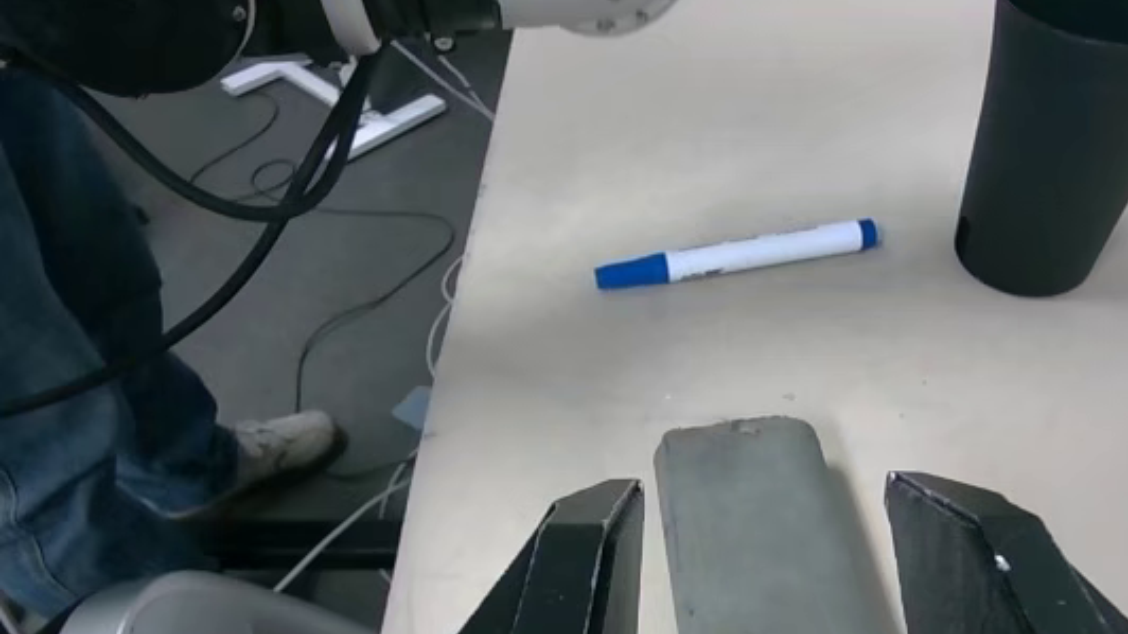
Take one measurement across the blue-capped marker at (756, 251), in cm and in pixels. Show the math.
Actual size: about 12.0 cm
Edges: (596, 278), (876, 232)
Size in pixels = sqrt((876 - 596)^2 + (278 - 232)^2) = 284 px
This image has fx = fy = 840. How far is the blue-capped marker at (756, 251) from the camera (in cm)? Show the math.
Depth = focal length * actual size / size in pixels = 840 * 12.0 / 284 = 35.5 cm
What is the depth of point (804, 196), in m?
0.39
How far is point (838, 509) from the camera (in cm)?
26.8
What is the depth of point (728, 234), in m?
0.37
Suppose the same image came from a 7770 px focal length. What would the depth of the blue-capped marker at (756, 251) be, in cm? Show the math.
Depth = focal length * actual size / size in pixels = 7770 * 12.0 / 284 = 328.3 cm
